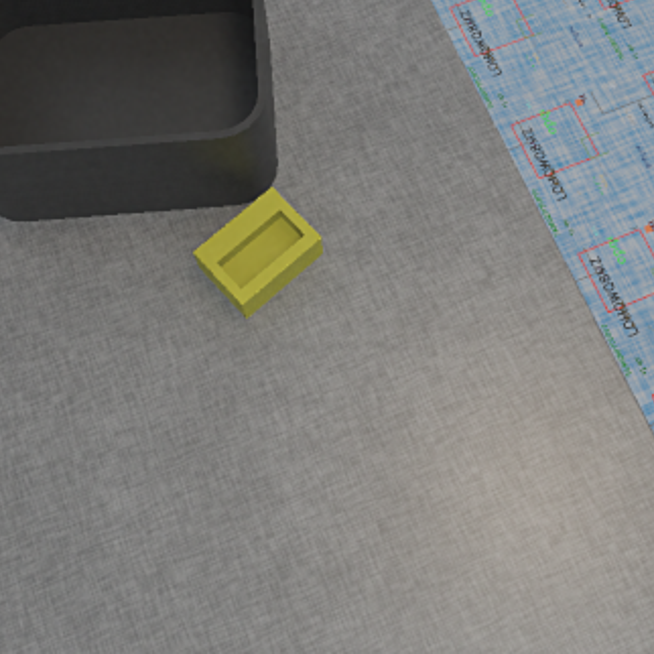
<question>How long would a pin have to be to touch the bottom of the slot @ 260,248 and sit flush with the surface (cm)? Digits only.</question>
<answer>1.2</answer>
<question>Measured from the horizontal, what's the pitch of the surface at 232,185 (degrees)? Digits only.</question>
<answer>90</answer>
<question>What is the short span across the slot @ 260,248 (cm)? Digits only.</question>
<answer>2.4</answer>
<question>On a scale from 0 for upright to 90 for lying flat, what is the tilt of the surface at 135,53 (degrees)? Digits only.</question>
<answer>90</answer>
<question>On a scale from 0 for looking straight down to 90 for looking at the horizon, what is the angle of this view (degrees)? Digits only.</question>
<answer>16</answer>
